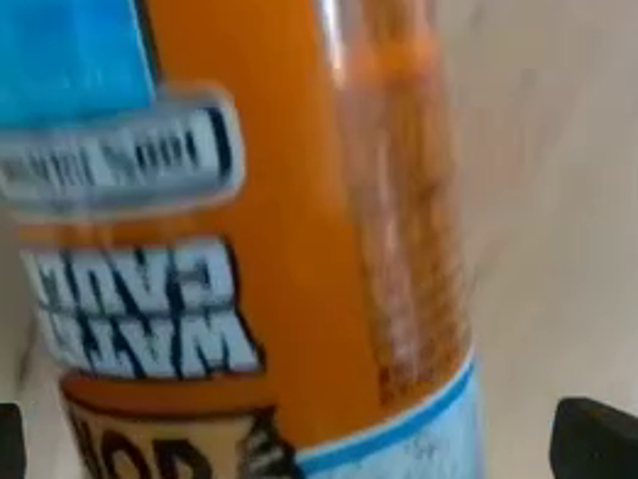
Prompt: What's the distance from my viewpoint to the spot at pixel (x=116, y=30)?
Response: 62 millimetres.

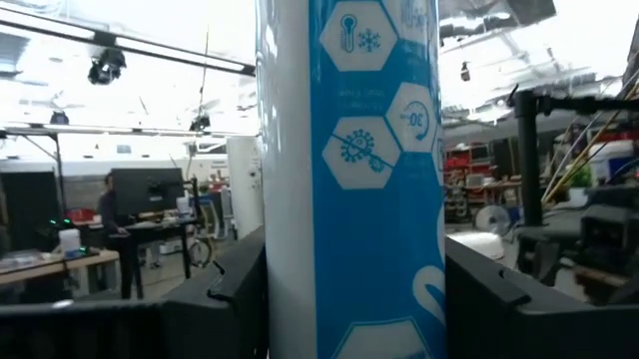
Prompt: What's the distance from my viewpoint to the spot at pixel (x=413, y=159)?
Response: 71 millimetres.

